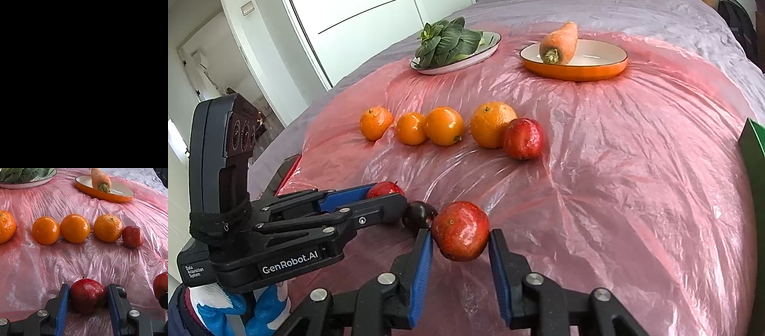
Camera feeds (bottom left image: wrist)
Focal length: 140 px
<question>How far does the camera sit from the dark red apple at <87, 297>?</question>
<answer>about 10.6 centimetres</answer>
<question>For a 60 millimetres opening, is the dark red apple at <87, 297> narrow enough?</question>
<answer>yes</answer>
